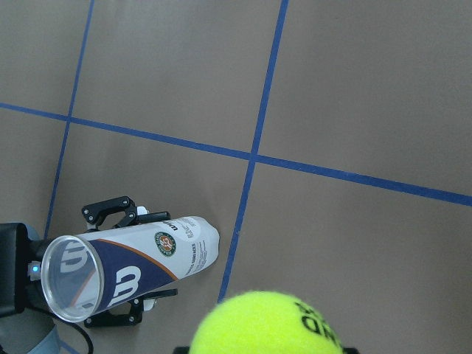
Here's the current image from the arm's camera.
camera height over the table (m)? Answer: 0.409 meters
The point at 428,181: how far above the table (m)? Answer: 0.000 meters
